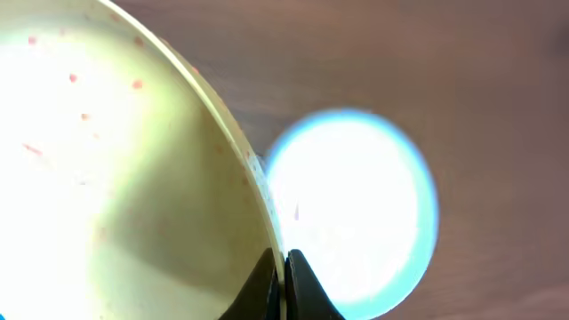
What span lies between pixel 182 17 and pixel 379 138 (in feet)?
0.759

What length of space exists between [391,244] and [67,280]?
27.3 cm

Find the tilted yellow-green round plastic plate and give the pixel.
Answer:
[133,178]

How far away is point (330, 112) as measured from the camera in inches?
12.27

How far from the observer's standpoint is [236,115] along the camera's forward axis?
0.906 ft

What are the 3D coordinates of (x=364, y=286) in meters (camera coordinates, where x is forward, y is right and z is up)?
(0.278, 0.081, -0.124)

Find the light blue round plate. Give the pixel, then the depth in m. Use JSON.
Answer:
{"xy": [356, 204], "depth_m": 0.294}

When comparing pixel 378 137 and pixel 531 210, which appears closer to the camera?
pixel 378 137

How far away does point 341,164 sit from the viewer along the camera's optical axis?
0.294m

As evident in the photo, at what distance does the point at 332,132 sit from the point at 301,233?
0.103 metres

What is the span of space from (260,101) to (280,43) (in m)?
0.073

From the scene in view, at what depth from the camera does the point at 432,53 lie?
0.384m

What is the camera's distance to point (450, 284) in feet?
1.058

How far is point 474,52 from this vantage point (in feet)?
1.358

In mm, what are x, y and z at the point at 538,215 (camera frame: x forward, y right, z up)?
(393, 353, -78)

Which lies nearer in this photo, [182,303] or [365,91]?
[182,303]

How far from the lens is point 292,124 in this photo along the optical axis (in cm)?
29.4

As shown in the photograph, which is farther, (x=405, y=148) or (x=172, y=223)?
(x=405, y=148)

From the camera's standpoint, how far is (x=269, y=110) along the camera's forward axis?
0.289 m
